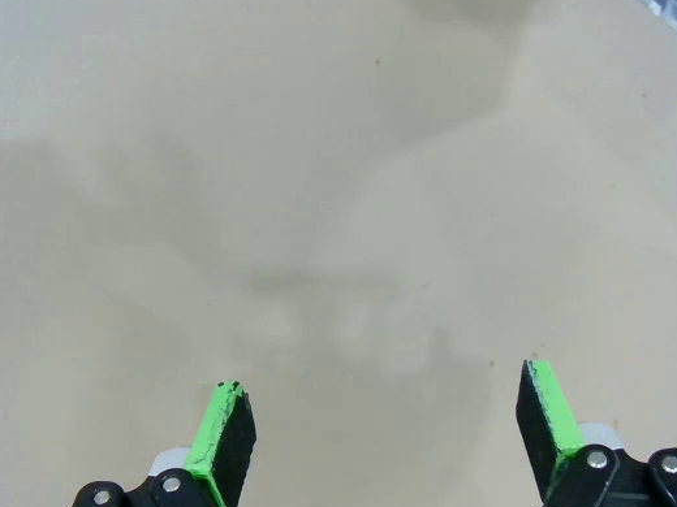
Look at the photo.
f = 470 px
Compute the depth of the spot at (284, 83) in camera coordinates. 0.276 m.
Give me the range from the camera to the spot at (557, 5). 0.291 m.
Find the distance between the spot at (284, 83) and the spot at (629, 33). 0.266 m.
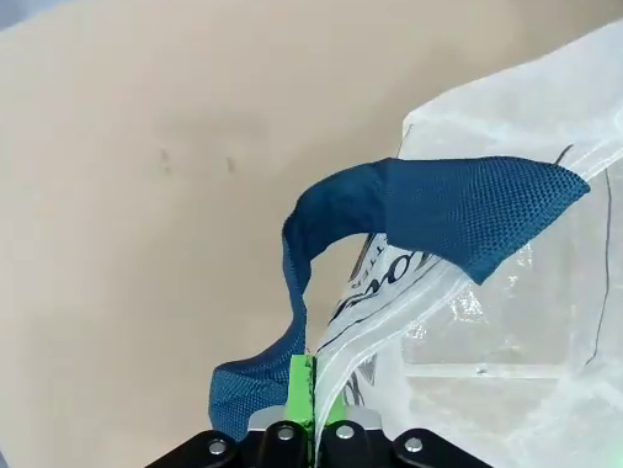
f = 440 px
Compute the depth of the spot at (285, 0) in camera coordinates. 0.344 m.
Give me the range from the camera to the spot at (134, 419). 0.401 m.
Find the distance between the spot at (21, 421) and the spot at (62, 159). 0.302 m.
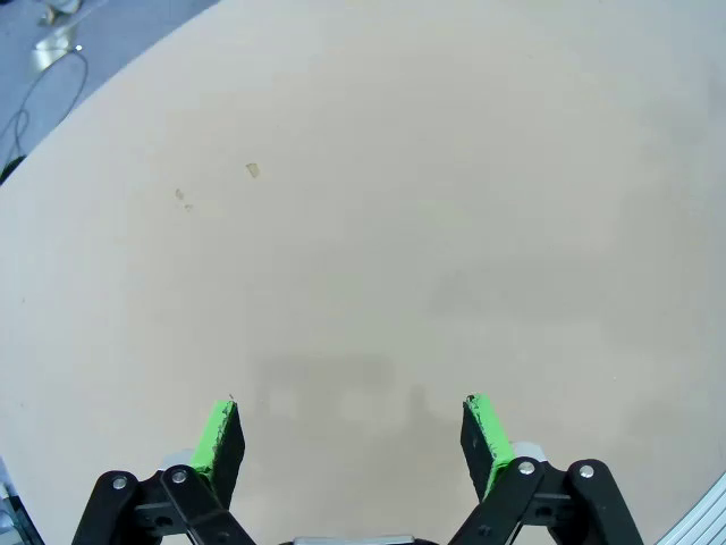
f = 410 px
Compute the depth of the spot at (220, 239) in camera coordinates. 0.268 m.
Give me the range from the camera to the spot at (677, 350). 0.225 m.
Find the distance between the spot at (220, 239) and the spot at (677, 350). 0.327 m.
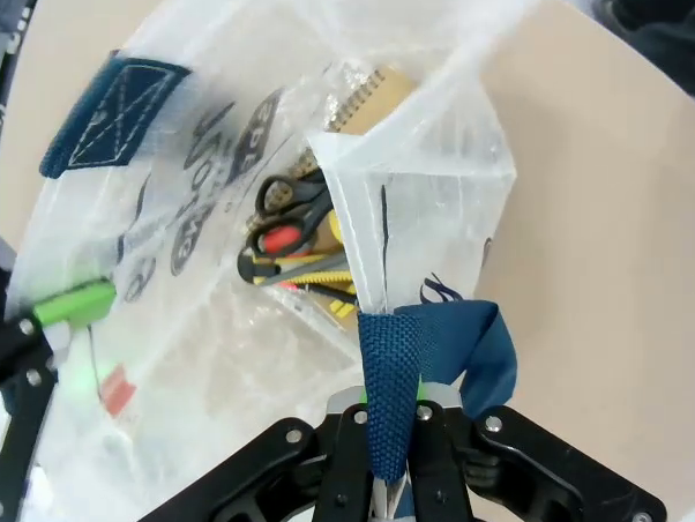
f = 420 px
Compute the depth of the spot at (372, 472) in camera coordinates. 0.086 m.
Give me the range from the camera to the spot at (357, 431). 0.099 m.
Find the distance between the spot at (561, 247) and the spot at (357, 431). 0.302 m.
